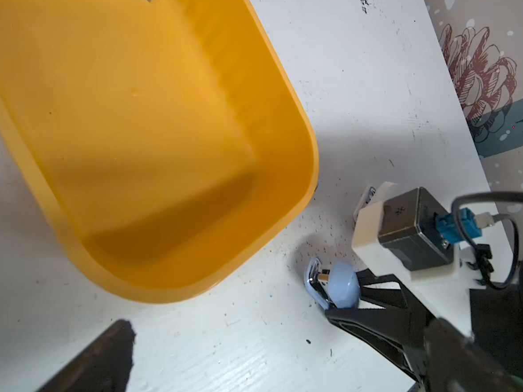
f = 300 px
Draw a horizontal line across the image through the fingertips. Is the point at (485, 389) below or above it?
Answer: In the image, the point at (485, 389) is below the fingertips.
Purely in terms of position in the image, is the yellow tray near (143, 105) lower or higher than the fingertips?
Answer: The yellow tray near (143, 105) is higher in the image.
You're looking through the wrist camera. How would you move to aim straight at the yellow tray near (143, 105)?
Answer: Move 9.5 cm left and 2.5 cm up to align with the yellow tray.
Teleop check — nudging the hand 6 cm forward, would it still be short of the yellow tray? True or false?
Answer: True
